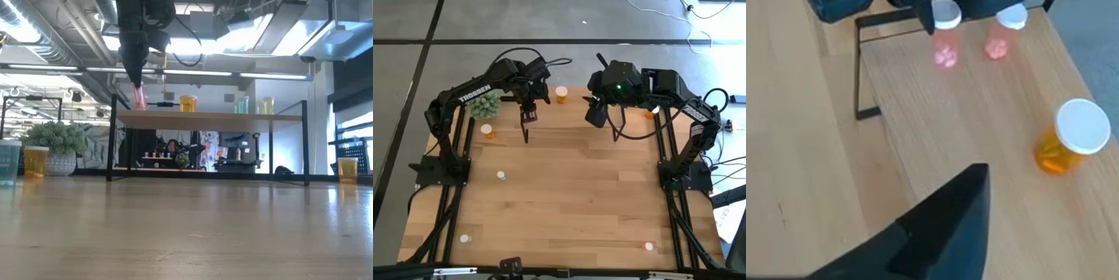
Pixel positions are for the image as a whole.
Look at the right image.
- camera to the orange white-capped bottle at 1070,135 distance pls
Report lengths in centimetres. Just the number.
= 33.1
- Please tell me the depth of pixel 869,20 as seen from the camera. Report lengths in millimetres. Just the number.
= 388
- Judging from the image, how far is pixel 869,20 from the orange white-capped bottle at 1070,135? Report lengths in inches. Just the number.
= 7.6
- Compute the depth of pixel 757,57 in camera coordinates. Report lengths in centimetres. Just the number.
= 56.5
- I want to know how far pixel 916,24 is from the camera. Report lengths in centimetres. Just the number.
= 42.8
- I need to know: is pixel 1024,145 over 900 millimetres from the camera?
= No.
